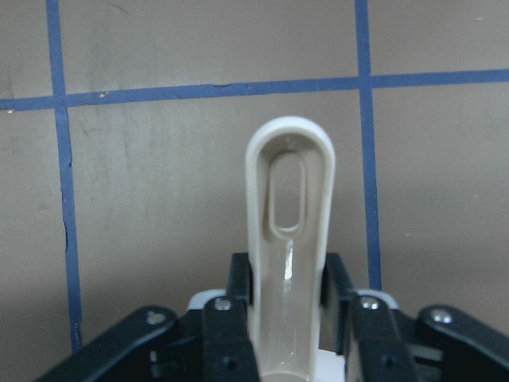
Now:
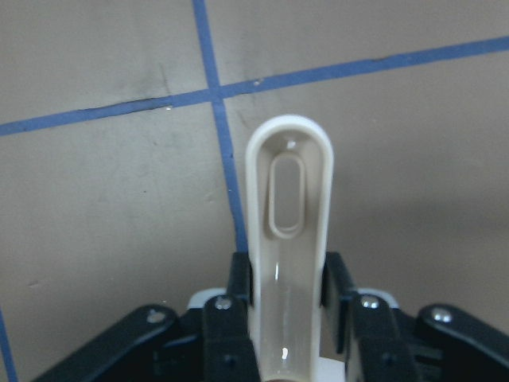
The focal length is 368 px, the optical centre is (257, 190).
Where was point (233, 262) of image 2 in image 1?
on the gripper
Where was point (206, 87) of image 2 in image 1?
[50, 94]
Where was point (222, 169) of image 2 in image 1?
[58, 178]
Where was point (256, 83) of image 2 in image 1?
[101, 96]
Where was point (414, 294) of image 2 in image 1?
hidden
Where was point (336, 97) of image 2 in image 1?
[178, 117]
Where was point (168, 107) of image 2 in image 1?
[9, 110]
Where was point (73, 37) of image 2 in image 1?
out of view
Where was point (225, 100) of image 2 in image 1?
[68, 109]
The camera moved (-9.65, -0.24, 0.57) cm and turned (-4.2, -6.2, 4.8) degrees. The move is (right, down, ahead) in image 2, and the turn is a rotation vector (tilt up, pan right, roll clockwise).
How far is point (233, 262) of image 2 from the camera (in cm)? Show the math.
Same point in image 1: it moves with the camera, so can't triangulate
Depth ≈ 14.1 cm
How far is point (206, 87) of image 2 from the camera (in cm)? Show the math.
Same point in image 1: (50, 94)
Lens distortion: small
With the camera's turn undone = (50, 94) rotated by (4.2, 6.2, -4.8) degrees = (88, 86)
Disparity in x = 88 - 206 = -118 px
Pixels from centre = 88 - 257 = -169 px
Depth = (focal length · move right - pixels from centre · move ahead) / disparity = (368 · (-9.65) - (-169) · 0.57) / (-118) = (-3551.2 - (-96.33)) / (-118) = -3454.87 / (-118) = 29.3 cm
